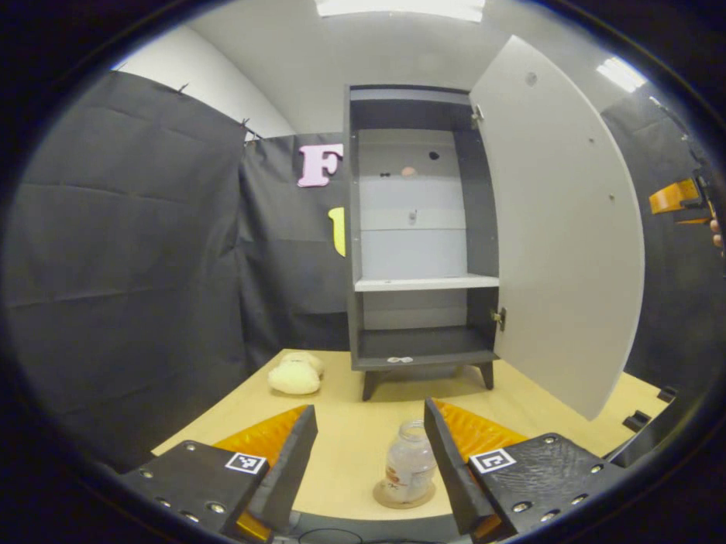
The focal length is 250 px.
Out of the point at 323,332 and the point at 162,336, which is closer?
the point at 162,336

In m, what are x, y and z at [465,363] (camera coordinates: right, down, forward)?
(0.252, 0.254, 0.534)

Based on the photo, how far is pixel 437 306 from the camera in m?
0.81

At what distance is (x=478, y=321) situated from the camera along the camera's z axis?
0.69 metres

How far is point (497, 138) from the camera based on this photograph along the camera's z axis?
44.7cm

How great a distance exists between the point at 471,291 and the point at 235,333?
3.557 ft

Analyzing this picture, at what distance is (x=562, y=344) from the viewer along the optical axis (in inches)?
11.66

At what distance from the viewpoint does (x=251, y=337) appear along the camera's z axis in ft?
3.87

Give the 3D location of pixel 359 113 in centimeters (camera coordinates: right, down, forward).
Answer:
(-1.2, -58.7, 65.1)

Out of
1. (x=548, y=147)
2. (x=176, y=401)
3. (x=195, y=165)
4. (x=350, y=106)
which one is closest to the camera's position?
(x=548, y=147)

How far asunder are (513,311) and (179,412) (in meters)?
1.23

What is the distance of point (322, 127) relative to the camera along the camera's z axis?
2845 mm

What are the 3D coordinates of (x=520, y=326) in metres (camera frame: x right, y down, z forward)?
(0.333, 0.129, 0.437)

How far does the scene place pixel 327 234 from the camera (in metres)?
1.26

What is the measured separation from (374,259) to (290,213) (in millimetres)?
666

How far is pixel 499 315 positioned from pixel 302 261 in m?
0.93

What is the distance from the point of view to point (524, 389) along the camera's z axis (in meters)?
0.52

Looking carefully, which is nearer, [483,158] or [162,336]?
[483,158]

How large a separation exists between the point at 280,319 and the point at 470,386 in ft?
3.07

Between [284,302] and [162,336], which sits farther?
[284,302]

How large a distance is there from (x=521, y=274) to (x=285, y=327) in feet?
3.54

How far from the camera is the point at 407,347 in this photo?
0.66 meters

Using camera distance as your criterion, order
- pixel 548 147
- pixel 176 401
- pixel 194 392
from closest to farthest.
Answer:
1. pixel 548 147
2. pixel 176 401
3. pixel 194 392
